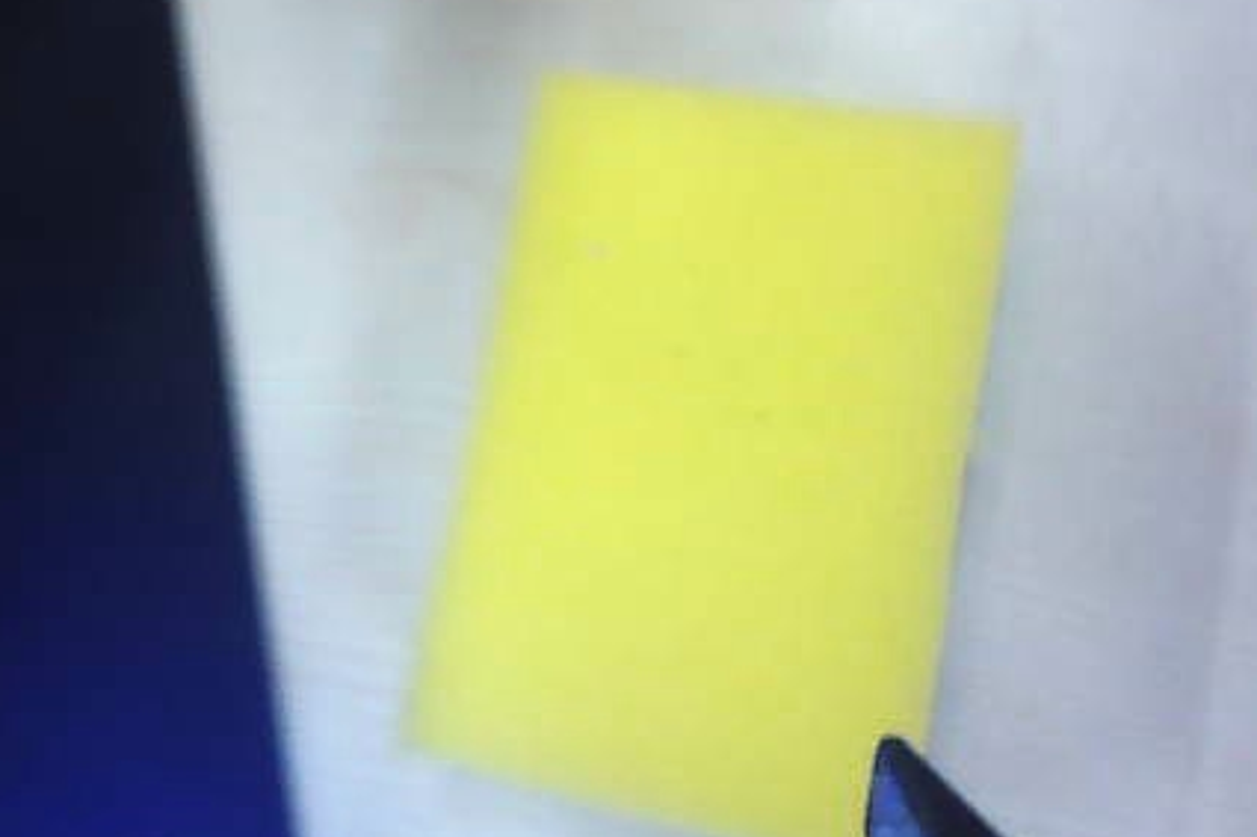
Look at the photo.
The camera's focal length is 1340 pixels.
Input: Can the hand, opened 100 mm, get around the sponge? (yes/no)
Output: yes
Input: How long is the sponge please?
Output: 97 mm
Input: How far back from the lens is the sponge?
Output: 177 mm
